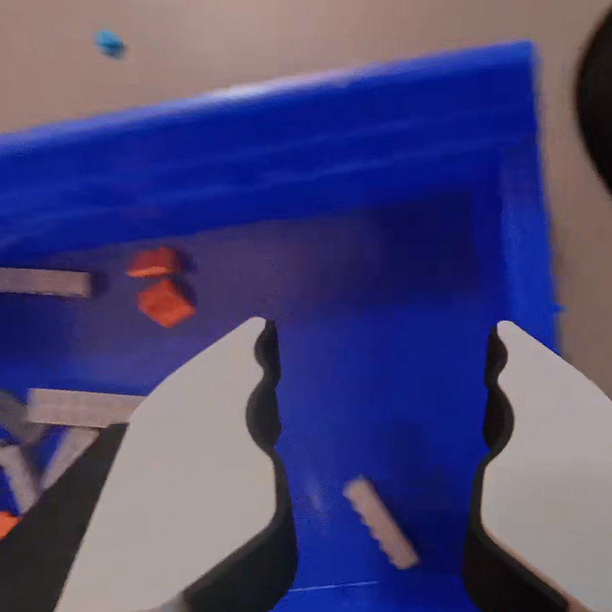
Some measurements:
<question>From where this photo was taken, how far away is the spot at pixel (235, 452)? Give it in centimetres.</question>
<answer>Its depth is about 8.4 cm.</answer>
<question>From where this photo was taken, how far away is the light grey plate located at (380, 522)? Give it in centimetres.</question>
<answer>Its depth is about 22.5 cm.</answer>
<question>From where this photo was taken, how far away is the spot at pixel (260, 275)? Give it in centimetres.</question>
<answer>Its depth is about 24.0 cm.</answer>
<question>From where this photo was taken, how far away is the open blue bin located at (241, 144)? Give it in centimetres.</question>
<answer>Its depth is about 15.5 cm.</answer>
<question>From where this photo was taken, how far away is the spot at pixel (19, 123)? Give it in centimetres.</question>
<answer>Its depth is about 26.8 cm.</answer>
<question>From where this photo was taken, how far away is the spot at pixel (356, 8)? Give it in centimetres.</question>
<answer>Its depth is about 22.8 cm.</answer>
